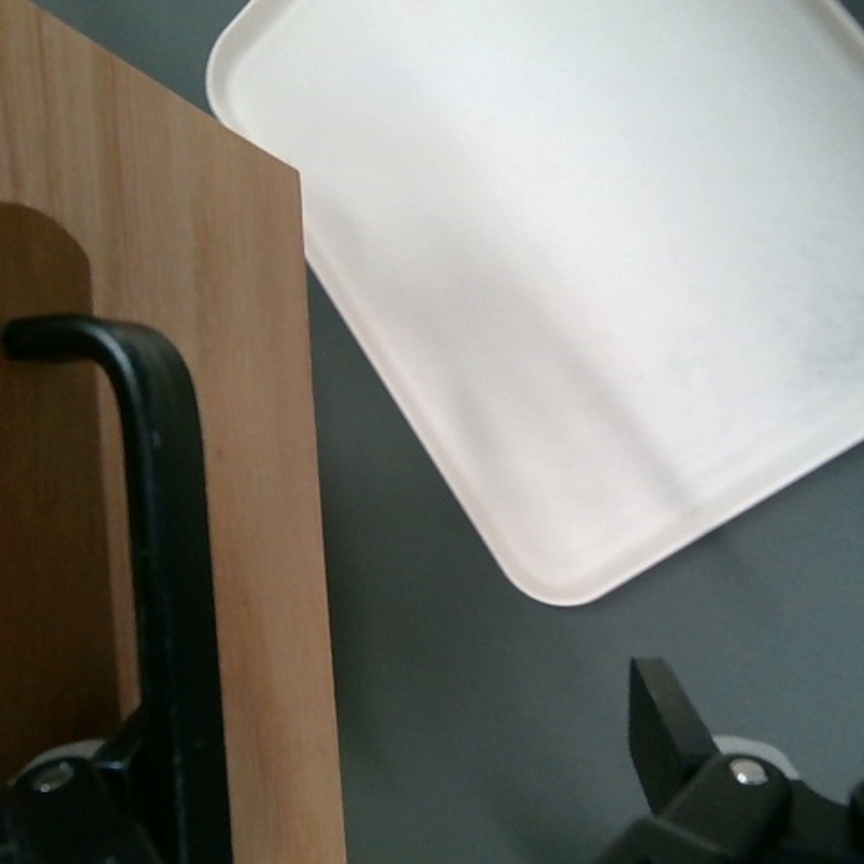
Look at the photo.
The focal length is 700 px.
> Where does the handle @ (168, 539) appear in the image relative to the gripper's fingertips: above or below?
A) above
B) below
A
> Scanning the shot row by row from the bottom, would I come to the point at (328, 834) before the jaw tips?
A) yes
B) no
A
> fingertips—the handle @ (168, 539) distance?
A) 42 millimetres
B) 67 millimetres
B
